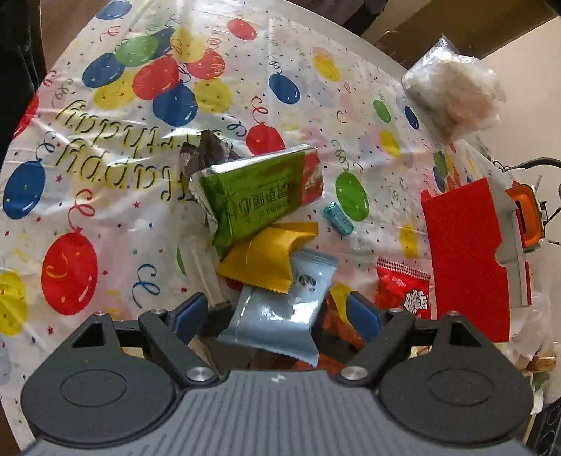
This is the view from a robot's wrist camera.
Which is nearer to us in this shot, the grey-blue snack packet seen at (281, 313) or the small teal candy seen at (338, 218)?

the grey-blue snack packet

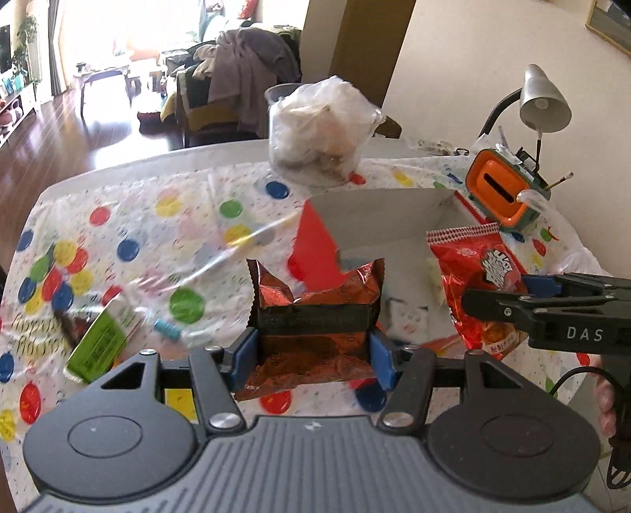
Which is nearer to us in this shot, the surface at (533, 281) or the dotted party cloth seen at (158, 221)?

the surface at (533, 281)

